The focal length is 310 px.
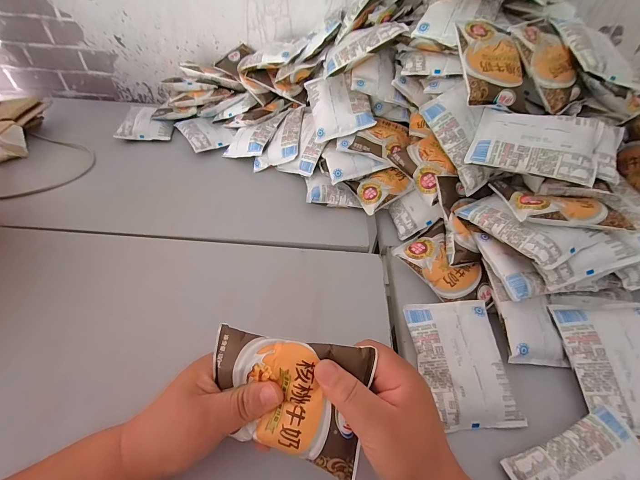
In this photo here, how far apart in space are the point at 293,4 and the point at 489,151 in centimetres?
46.5

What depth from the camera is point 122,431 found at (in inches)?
9.04

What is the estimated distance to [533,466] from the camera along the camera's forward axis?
0.898 feet

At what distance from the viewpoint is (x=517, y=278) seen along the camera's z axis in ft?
1.160

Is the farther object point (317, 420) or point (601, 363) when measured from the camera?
point (601, 363)

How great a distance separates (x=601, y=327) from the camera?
1.114 feet

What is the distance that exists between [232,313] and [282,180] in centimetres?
26.5

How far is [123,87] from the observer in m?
0.694

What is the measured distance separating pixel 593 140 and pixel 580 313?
0.199m

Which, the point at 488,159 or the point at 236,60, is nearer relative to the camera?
the point at 488,159

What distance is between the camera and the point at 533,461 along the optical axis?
27.7cm

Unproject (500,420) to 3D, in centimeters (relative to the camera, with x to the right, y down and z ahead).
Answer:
(17.9, 18.0, 30.5)

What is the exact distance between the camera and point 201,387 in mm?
233

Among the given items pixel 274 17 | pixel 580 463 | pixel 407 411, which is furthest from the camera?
pixel 274 17

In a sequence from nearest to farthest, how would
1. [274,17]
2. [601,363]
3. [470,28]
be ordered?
[601,363], [470,28], [274,17]

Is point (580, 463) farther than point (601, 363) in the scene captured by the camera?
No

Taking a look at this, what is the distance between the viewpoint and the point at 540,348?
0.343 m

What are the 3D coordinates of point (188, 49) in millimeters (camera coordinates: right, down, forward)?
(-272, -393, 632)

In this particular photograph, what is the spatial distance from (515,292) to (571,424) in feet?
0.432

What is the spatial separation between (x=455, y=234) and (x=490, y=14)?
12.16 inches

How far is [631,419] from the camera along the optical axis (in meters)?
0.301

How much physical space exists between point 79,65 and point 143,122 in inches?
9.05

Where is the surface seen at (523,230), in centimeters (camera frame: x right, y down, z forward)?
(23.0, -1.1, 34.8)
